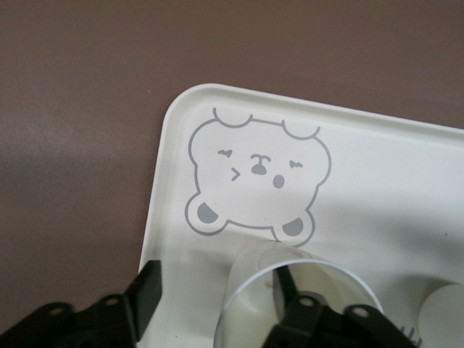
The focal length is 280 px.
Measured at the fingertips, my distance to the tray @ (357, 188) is 12.1 cm.
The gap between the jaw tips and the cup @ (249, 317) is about 4.0 cm.
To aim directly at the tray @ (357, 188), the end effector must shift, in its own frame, up.
